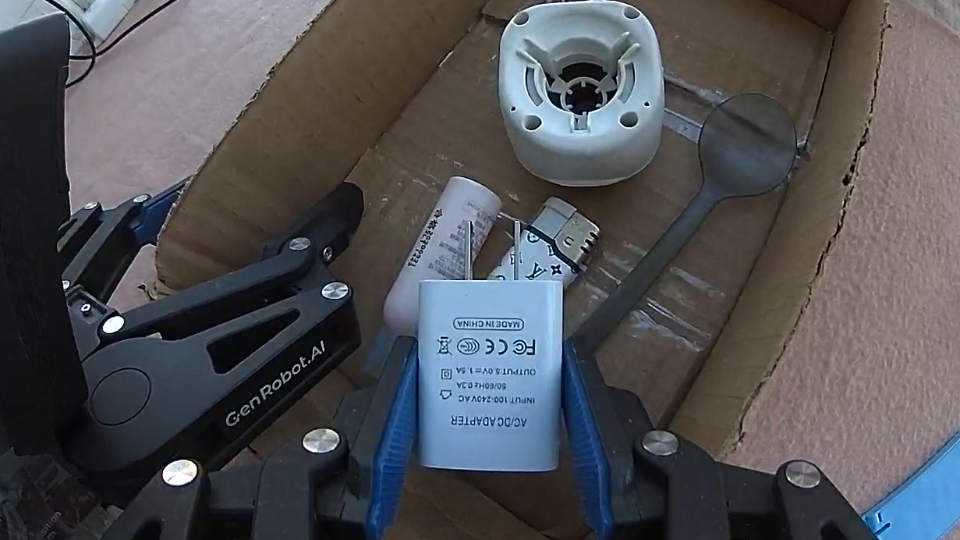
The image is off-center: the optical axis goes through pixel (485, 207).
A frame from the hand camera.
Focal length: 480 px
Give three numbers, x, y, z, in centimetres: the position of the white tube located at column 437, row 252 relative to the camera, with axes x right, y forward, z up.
(-1.6, 15.0, -0.8)
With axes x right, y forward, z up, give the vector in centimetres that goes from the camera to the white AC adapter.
(0.0, 10.5, -2.5)
